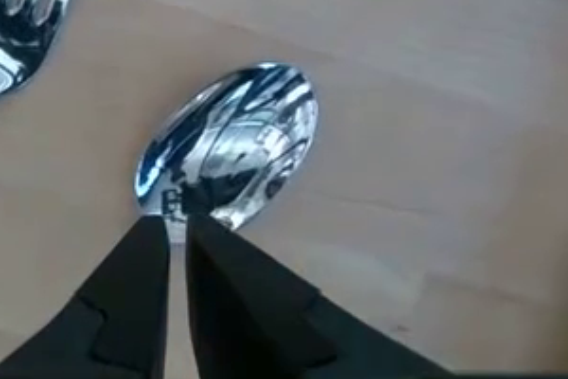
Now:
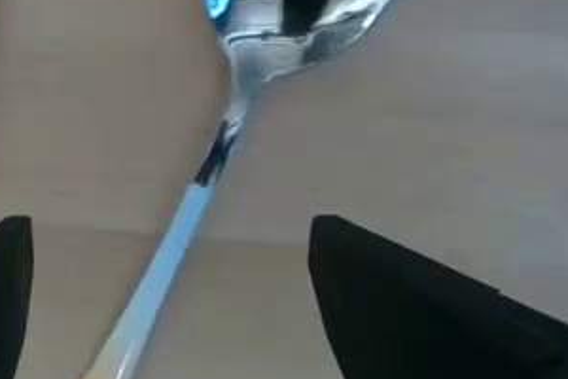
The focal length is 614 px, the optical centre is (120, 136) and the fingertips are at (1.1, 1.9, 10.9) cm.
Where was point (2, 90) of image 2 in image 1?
out of view
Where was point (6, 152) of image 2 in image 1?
out of view
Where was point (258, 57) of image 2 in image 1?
[168, 229]
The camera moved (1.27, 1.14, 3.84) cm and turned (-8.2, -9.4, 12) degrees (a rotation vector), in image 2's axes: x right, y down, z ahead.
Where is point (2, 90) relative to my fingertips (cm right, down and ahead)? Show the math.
Match in image 1: out of view, so can't triangulate
Depth by eye ≈ 13.0 cm
Right of the camera = (x - centre x) * depth / focal length = (2 - 120) * 13.0 / 614 = -2.5 cm
Down from the camera = (y - centre y) * depth / focal length = (90 - 136) * 13.0 / 614 = -1.0 cm
From the fingertips = (right, down, depth) - fingertips = (-2.5, -1.0, 13.0) - (1.1, 1.9, 10.9) = (-3.6, -2.9, 2.1) cm
Between the fingers? no
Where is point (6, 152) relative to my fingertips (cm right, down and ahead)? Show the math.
Match in image 1: out of view, so can't triangulate
Depth by eye ≈ 13.3 cm
Right of the camera = (x - centre x) * depth / focal length = (6 - 120) * 13.3 / 614 = -2.5 cm
Down from the camera = (y - centre y) * depth / focal length = (152 - 136) * 13.3 / 614 = 0.3 cm
From the fingertips = (right, down, depth) - fingertips = (-2.5, 0.3, 13.3) - (1.1, 1.9, 10.9) = (-3.6, -1.6, 2.4) cm
Between the fingers? no
